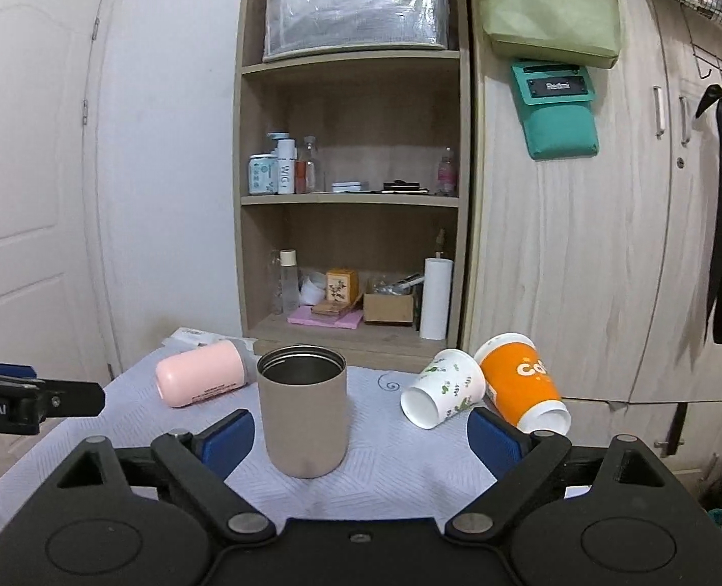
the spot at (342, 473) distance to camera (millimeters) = 316
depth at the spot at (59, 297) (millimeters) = 1085
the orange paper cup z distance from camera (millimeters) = 361
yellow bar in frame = No.
